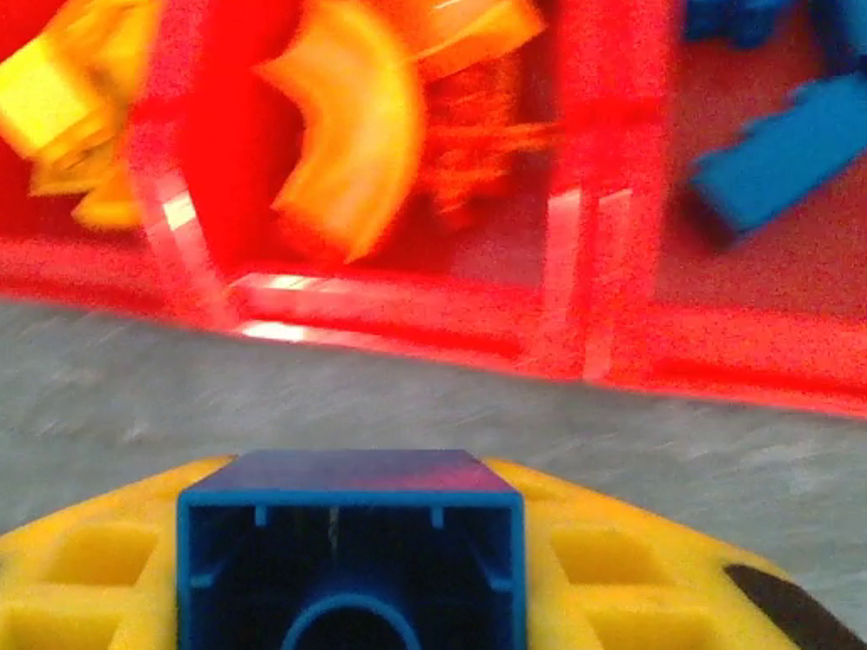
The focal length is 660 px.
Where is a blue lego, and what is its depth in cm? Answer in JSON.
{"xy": [319, 553], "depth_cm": 8.5}
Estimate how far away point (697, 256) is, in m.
0.204
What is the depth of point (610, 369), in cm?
17.2
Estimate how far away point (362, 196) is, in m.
0.198
